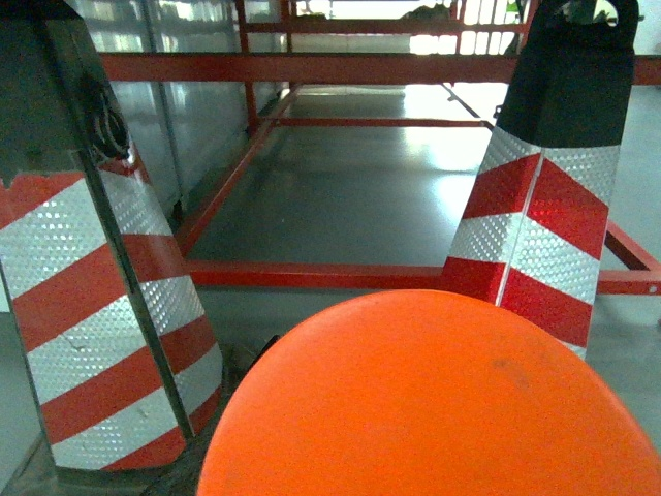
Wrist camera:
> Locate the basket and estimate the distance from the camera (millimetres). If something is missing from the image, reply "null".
null
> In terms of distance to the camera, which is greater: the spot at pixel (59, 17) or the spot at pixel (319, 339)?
spot at pixel (59, 17)
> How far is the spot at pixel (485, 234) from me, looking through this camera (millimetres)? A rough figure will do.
522
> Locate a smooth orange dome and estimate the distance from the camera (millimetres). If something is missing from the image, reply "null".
(414, 403), 71 millimeters
